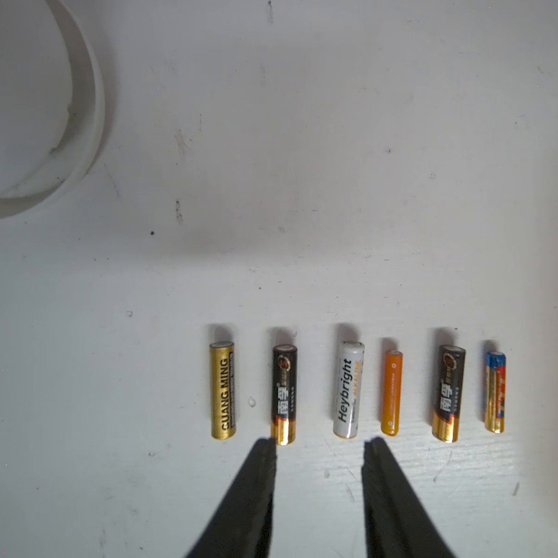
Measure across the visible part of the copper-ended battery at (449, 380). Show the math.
Real size: about 5.1 cm
Edges: (444, 441), (452, 345)
Size in pixels = sqrt((452 - 444)^2 + (441 - 345)^2) = 96 px
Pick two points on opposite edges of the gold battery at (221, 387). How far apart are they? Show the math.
Real size: about 5.1 cm
Edges: (221, 341), (223, 439)
Size in pixels = sqrt((223 - 221)^2 + (439 - 341)^2) = 98 px
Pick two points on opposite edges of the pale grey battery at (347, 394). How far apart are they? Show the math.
Real size: about 5.0 cm
Edges: (343, 438), (352, 342)
Size in pixels = sqrt((352 - 343)^2 + (438 - 342)^2) = 96 px
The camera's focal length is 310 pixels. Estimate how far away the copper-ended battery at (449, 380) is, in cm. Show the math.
Distance from the camera = focal length * real size / size in pixels = 310 * 5.1 / 96 = 16.5 cm
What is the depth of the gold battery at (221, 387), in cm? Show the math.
Distance from the camera = focal length * real size / size in pixels = 310 * 5.1 / 98 = 16.1 cm
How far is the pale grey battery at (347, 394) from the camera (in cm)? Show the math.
Distance from the camera = focal length * real size / size in pixels = 310 * 5.0 / 96 = 16.1 cm
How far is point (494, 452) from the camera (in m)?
0.189
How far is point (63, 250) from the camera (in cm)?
17.6
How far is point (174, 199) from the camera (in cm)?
17.7
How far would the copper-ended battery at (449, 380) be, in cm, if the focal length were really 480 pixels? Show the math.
Distance from the camera = focal length * real size / size in pixels = 480 * 5.1 / 96 = 25.5 cm
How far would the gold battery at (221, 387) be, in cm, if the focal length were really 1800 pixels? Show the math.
Distance from the camera = focal length * real size / size in pixels = 1800 * 5.1 / 98 = 93.7 cm
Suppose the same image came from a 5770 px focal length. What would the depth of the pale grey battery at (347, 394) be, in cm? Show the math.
Distance from the camera = focal length * real size / size in pixels = 5770 * 5.0 / 96 = 300.5 cm
